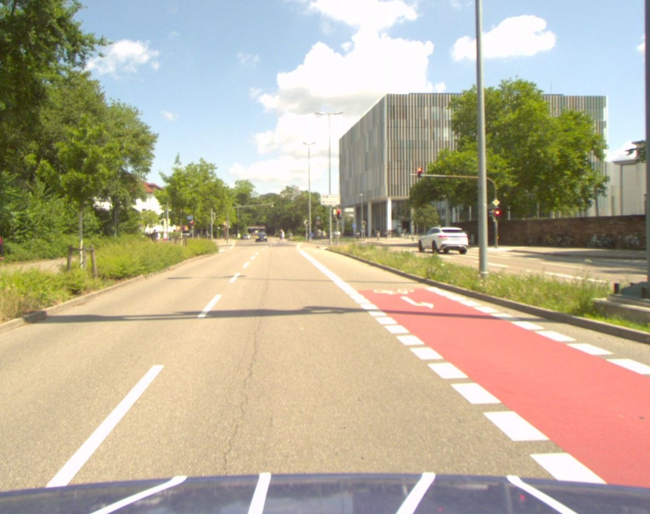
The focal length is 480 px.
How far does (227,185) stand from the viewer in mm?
70617

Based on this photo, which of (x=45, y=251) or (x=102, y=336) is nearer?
(x=102, y=336)

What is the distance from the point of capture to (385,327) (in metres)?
8.14

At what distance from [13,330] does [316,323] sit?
5.14 m

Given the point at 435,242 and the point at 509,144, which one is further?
the point at 509,144

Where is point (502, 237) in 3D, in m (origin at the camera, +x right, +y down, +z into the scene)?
(16.08, -1.89, 47.80)

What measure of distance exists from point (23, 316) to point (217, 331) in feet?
12.0

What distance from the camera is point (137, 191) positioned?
34091 mm

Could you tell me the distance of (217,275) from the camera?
57.4 feet

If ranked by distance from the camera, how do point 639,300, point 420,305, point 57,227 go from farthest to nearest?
point 57,227 > point 420,305 > point 639,300

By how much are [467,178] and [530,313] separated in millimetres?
37306

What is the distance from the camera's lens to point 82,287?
11053mm

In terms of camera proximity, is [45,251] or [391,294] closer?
[391,294]

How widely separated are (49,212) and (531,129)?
38.9 metres

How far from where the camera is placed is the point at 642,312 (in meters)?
7.13

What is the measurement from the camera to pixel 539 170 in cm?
4428

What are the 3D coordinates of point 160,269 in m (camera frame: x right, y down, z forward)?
(-6.26, 0.47, 17.49)

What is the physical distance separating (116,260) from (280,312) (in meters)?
7.89

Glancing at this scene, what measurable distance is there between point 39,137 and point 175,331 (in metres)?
25.1

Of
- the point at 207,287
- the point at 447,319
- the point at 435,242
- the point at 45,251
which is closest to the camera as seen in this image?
the point at 447,319

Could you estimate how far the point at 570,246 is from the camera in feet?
127

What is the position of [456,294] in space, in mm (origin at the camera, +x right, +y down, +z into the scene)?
(2749, 794, 11072)

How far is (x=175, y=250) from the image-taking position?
21153mm
